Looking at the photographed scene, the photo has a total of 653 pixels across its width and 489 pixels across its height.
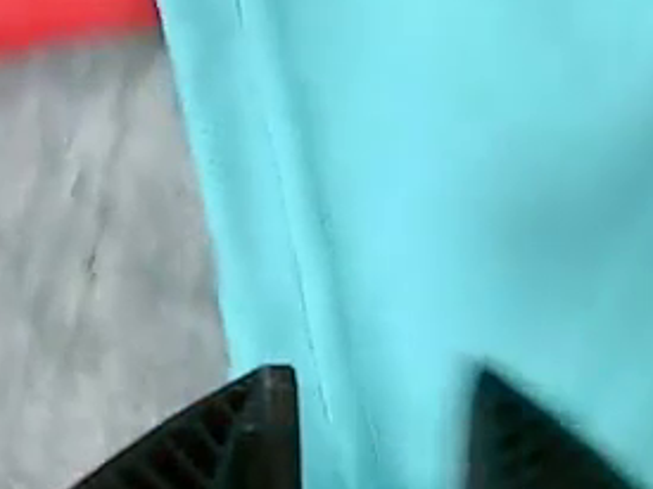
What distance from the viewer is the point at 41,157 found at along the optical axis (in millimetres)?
185

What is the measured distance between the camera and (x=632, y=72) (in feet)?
0.578

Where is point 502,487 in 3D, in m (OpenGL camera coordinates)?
(0.017, -0.024, -0.106)

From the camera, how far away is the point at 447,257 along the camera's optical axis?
184 mm

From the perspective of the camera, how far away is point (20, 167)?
18.6 centimetres

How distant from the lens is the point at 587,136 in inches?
7.04

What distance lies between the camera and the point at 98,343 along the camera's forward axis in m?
0.192

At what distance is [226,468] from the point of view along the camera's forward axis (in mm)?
111

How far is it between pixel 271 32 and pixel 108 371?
6.7cm

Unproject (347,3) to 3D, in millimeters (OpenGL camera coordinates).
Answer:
(4, 40, -176)

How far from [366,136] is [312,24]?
2.1 cm

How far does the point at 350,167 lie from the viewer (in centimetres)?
18.2

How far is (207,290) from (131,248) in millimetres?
15

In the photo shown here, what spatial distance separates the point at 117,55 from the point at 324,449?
76mm

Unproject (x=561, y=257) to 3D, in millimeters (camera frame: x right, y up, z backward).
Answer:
(40, -2, -183)

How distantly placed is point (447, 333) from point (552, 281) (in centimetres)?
2.0

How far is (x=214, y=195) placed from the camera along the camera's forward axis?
0.183 metres
